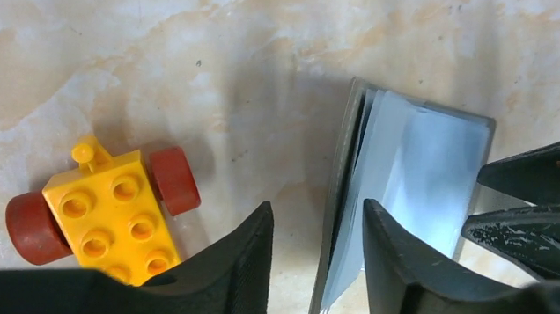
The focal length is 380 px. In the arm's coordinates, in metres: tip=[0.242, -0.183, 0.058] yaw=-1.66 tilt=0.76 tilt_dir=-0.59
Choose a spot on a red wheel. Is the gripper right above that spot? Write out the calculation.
Red wheel: at (40, 244)
Spot straight below the gripper: (281, 179)
Error right in the image ~ -0.096 m
Error up in the image ~ -0.006 m
Image right, in the arm's axes = (cos(yaw), sin(yaw)) = (cos(-1.66), sin(-1.66)) = (-0.089, -0.996)
Image up, in the arm's axes = (-sin(yaw), cos(yaw)) = (0.996, -0.089)
Move = error right * image right + error up * image up = -0.096 * (-0.089, -0.996) + (-0.006) * (0.996, -0.089) = (0.003, 0.096) m
Goal = tip + move = (0.242, -0.183) + (0.003, 0.096) = (0.245, -0.087) m
Length of the move = sqrt(0.003**2 + 0.096**2) = 0.096 m
Lined up (within 0.02 m)? 0.096 >= 0.02, so no
